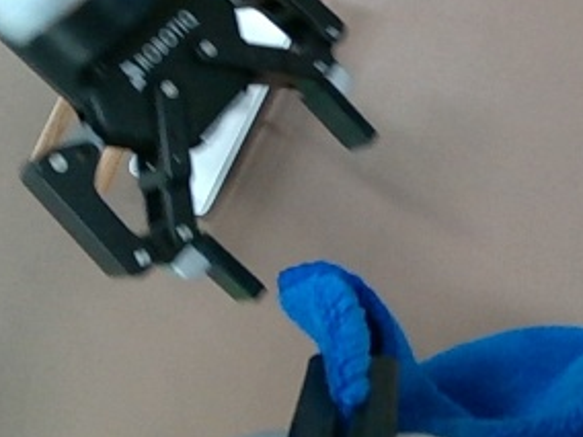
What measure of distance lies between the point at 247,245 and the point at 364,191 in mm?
119

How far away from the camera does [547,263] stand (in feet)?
1.76

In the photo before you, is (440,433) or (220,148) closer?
(440,433)

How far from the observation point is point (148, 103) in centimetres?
34.6

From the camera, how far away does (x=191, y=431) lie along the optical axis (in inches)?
27.36

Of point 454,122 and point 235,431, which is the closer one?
point 454,122

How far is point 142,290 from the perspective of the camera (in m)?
0.75

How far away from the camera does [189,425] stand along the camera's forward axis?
0.70 meters

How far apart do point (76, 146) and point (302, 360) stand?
0.32m

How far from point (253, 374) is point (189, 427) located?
0.08 meters

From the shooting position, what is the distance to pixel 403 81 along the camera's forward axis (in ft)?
2.06

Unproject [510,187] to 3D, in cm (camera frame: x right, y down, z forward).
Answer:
(15.8, -2.2, 56.1)

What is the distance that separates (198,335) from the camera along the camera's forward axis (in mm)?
708

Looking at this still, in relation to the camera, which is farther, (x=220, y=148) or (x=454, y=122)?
(x=220, y=148)

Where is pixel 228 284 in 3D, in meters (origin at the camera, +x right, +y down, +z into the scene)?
(-0.027, 0.029, 0.377)

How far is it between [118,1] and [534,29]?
348 millimetres

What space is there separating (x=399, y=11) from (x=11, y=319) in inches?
19.57

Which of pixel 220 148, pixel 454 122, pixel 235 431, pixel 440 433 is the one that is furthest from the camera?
pixel 220 148

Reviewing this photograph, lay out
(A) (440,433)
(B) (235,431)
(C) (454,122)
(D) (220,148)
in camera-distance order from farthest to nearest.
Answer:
(D) (220,148)
(B) (235,431)
(C) (454,122)
(A) (440,433)

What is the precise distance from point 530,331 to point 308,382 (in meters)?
0.05

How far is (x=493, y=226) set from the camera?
0.56m

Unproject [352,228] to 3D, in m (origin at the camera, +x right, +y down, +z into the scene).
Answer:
(0.049, 0.007, 0.635)

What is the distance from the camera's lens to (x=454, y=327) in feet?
1.88
